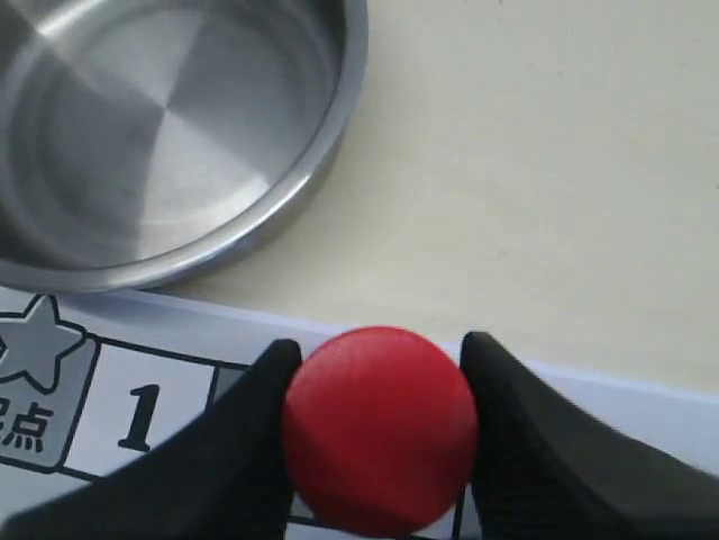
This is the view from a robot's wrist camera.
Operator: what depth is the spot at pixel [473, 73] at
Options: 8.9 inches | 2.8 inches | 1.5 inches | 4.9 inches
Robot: 8.9 inches
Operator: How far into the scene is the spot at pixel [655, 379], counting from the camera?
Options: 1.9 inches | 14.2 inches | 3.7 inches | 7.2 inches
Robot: 7.2 inches
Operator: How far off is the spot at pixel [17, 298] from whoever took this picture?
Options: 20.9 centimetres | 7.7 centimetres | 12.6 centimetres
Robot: 20.9 centimetres
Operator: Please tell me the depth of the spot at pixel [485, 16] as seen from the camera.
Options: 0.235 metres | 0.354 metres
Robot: 0.235 metres
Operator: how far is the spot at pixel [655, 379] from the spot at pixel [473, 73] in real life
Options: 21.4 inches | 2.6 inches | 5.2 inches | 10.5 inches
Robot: 5.2 inches
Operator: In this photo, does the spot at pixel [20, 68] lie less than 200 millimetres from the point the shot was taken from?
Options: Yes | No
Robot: No
